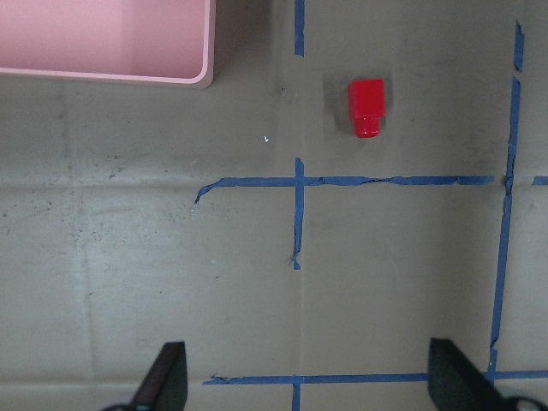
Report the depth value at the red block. 40.4 cm
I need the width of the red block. 3.6 cm
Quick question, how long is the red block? 5.8 cm
